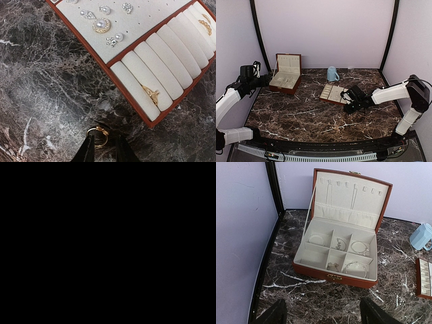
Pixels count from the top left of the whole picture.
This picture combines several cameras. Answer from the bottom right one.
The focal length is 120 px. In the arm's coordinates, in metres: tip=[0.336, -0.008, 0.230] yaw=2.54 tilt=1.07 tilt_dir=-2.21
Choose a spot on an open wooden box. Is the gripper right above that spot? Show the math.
Open wooden box: at (334, 276)
Spot straight below the gripper: (318, 314)
Gap right in the image: about 0.038 m
Gap up in the image: about 0.093 m
Image right, in the arm's axes = (cos(yaw), sin(yaw)) = (cos(2.54), sin(2.54)) = (-0.824, 0.566)
Image up, in the arm's axes = (-sin(yaw), cos(yaw)) = (-0.566, -0.824)
Move = gap right * image right + gap up * image up = 0.038 * (-0.824, 0.566) + 0.093 * (-0.566, -0.824) = (-0.084, -0.055) m
Goal = tip + move = (0.336, -0.008) + (-0.084, -0.055) = (0.252, -0.063) m
Distance to move = sqrt((-0.084)^2 + (-0.055)^2) = 0.100 m
Lined up (within 0.02 m)? 0.100 >= 0.02, so no
